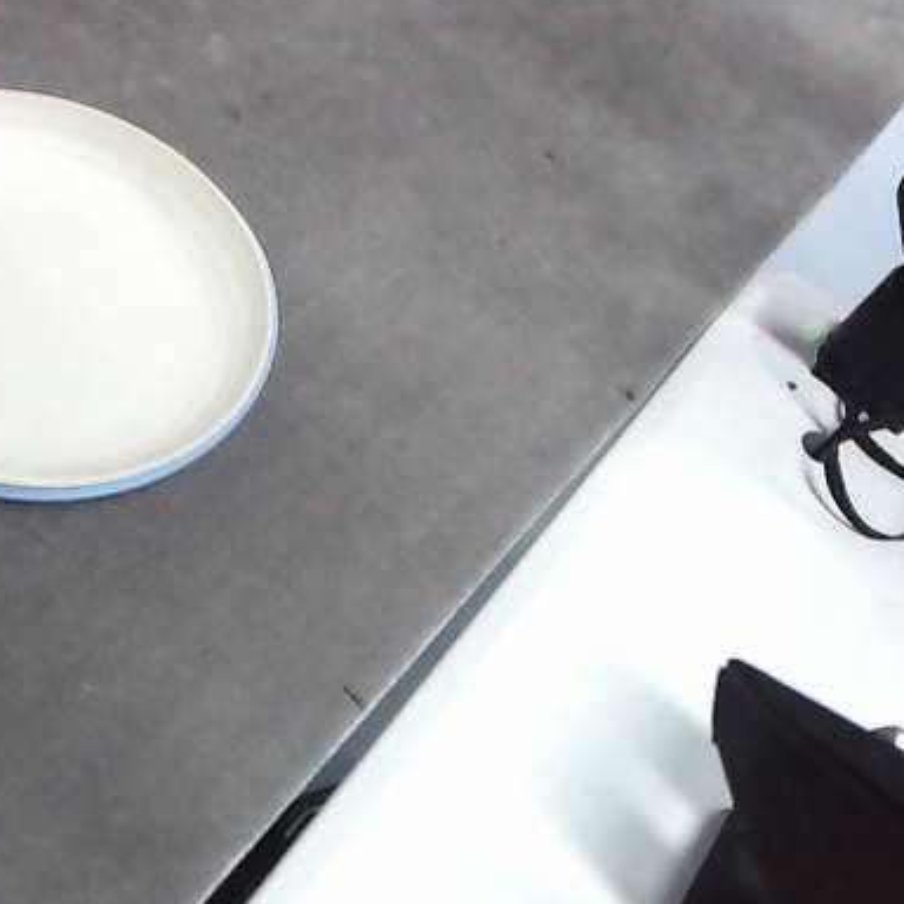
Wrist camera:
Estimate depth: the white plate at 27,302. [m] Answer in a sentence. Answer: The estimated depth of the white plate at 27,302 from the camera is 0.461 m.
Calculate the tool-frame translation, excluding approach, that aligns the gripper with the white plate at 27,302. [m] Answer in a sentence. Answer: Aligning the claw with the white plate at 27,302 in the end effector's frame takes 0.129 m to the left and 0.035 m down.
